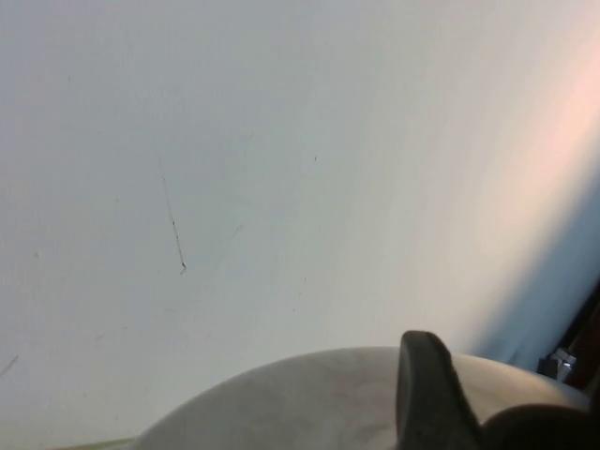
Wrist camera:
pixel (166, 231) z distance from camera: 0.470 m
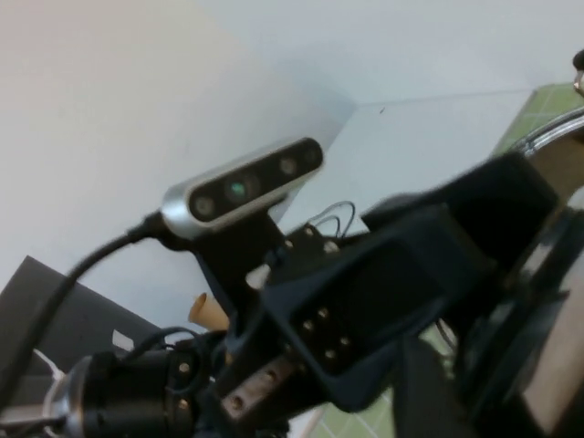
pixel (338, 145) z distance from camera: 1.238 m
